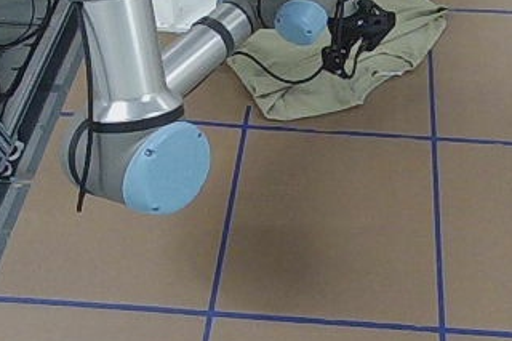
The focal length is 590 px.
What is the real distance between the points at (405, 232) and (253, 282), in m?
0.296
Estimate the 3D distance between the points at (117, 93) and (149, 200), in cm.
12.9
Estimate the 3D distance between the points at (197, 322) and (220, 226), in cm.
18.5
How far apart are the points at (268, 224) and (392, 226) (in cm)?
23.6
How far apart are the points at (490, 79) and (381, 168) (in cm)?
35.3
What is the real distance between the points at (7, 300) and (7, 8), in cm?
186.5
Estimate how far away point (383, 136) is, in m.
1.236
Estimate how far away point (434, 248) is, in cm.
109.1
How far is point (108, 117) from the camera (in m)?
0.677
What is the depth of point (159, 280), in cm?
105.5
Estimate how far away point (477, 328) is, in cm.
100.6
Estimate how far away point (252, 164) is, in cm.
119.6
